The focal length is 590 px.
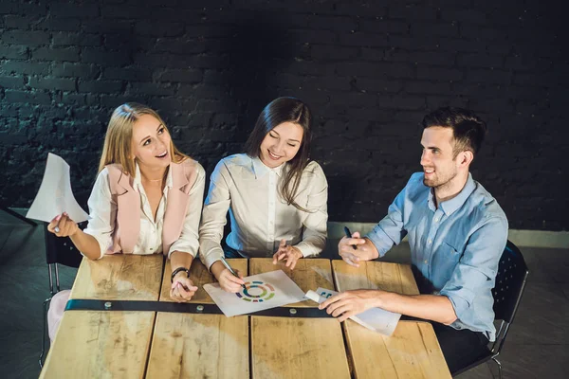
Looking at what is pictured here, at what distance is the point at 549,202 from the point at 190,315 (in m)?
2.87

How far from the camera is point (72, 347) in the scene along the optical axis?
5.61 feet

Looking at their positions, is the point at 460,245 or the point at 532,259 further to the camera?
the point at 532,259

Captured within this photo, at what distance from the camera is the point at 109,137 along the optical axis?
2359 mm

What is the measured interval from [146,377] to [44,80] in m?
2.47

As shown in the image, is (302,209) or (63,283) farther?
(63,283)

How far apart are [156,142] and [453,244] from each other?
1226mm

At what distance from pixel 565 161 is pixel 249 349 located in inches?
111

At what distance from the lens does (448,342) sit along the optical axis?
220 centimetres

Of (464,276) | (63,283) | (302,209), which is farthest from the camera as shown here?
(63,283)

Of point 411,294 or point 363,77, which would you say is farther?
point 363,77

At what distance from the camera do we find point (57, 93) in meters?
3.55

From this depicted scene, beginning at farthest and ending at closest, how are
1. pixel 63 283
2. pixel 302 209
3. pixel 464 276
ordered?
pixel 63 283, pixel 302 209, pixel 464 276

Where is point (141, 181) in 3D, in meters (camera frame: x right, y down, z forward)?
(-0.59, -0.03, 2.41)

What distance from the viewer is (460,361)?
2.18 m

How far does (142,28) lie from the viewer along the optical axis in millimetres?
3371

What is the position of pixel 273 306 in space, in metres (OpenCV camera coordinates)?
(-0.04, 0.39, 1.94)

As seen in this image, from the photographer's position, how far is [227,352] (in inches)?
68.0

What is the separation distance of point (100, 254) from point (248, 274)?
568 millimetres

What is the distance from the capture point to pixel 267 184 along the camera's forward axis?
260 cm

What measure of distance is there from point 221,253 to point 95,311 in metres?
0.55

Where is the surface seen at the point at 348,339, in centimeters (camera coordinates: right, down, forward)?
(20, 47, 182)

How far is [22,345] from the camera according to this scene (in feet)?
9.31
